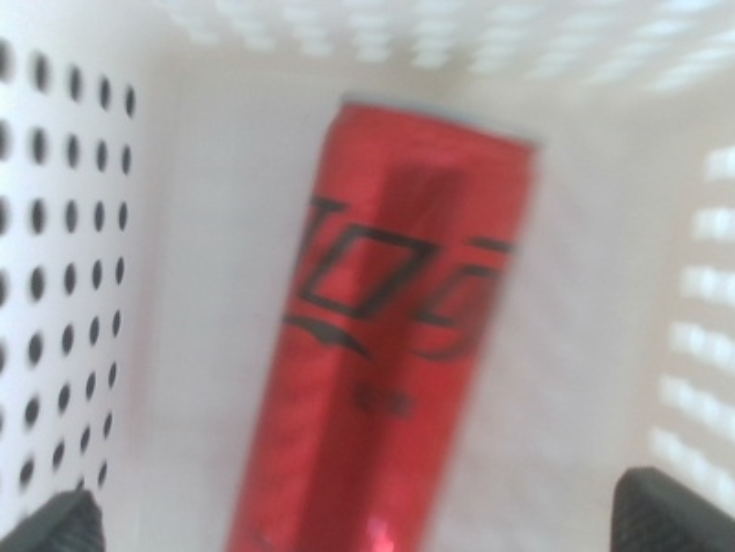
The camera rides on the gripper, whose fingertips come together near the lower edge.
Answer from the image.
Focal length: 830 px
1. How far in the gripper's pointing direction does the red can lie beyond the fingertips, in centimeters?
~9.1 cm
